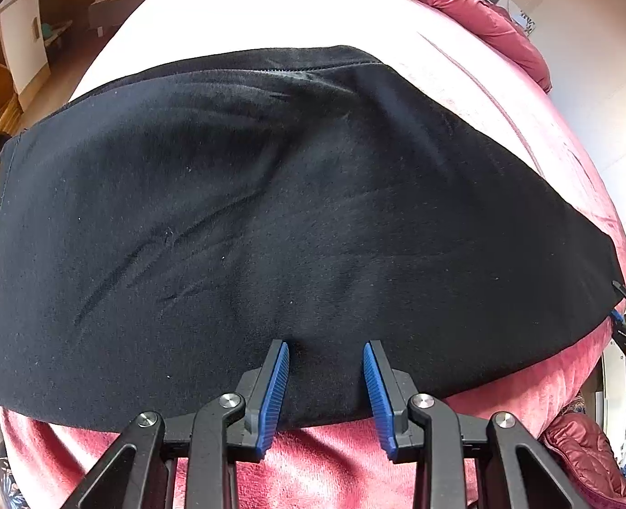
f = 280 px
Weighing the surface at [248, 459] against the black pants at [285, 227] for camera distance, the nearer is the surface at [248, 459].
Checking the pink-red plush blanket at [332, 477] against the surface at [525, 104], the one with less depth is the pink-red plush blanket at [332, 477].
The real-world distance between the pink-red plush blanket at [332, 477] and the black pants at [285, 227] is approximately 156mm.
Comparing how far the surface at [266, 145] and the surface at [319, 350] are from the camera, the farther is the surface at [266, 145].
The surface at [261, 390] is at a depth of 83mm.
